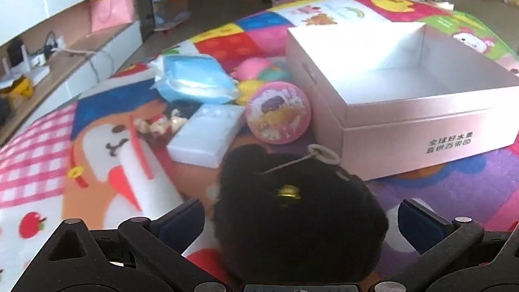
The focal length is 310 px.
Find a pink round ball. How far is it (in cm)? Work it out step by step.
Pixel: (278, 114)
Edges: (247, 125), (308, 101)
Size in pixels = sqrt((308 - 247)**2 + (125 - 101)**2) = 66 px
Physical size ~ 5.7 cm
Depth = focal length * physical size / size in pixels = 310 * 5.7 / 66 = 26.8 cm
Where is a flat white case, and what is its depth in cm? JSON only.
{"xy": [206, 135], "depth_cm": 25.7}
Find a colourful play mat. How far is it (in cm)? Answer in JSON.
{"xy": [502, 204], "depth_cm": 20.3}
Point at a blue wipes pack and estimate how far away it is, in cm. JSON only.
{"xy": [192, 78], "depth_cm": 27.3}
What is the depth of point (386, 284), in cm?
6.2
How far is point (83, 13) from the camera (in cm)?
164.5
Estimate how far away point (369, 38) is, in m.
0.374
